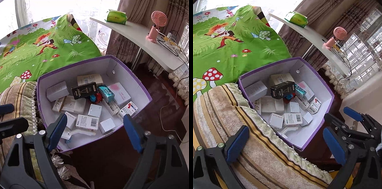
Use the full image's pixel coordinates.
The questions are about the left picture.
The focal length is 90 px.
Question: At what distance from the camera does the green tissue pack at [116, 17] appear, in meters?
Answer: About 0.40 meters from the camera.

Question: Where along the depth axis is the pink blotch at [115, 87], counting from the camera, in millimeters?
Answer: Approximately 355 millimeters.

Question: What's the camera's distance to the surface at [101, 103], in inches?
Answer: Estimated at 14 inches.

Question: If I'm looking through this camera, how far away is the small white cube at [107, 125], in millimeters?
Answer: I'd say 266 millimeters.

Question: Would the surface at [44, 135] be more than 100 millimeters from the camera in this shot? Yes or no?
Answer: No.

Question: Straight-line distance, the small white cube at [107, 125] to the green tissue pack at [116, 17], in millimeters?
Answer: They're about 601 millimeters apart.

